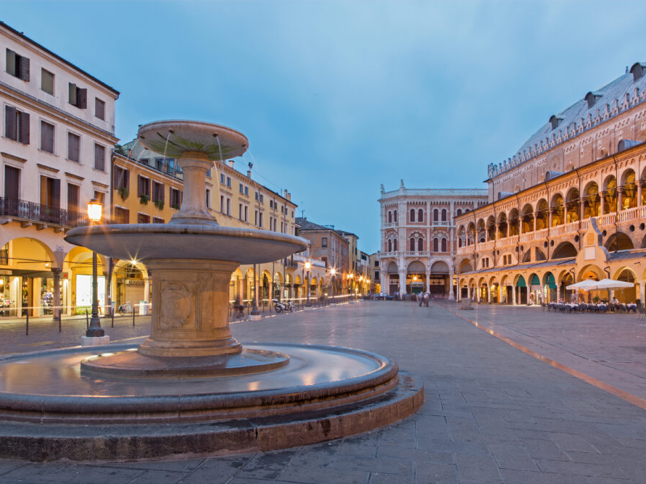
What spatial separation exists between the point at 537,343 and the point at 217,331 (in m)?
10.7

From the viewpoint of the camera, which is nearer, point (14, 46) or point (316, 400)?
point (316, 400)

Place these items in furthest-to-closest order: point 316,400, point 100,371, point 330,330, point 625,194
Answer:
point 625,194 > point 330,330 > point 100,371 > point 316,400

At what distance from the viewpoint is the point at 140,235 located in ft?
20.7

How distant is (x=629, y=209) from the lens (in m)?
34.4

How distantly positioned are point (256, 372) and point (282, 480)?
2.82m

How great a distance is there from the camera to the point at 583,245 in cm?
3866

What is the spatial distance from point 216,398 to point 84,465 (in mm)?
1136

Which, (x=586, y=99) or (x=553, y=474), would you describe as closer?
(x=553, y=474)

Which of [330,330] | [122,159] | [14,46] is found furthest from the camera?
[122,159]

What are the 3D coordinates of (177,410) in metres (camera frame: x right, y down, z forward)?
(-1.28, 1.49, 4.67)

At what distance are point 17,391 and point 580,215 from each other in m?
41.9

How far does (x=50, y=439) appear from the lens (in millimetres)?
4261

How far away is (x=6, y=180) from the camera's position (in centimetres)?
2313

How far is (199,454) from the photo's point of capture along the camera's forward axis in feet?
14.3

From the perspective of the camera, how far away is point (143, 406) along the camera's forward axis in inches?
183

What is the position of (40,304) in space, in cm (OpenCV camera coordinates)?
(-1506, 334, 2843)

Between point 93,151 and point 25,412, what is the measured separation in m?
26.8

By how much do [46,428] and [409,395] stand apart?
3.67 metres

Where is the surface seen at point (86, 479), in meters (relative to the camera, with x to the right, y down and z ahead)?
(-1.73, 1.74, 3.89)

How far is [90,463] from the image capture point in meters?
4.22

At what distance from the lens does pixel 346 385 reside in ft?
18.1
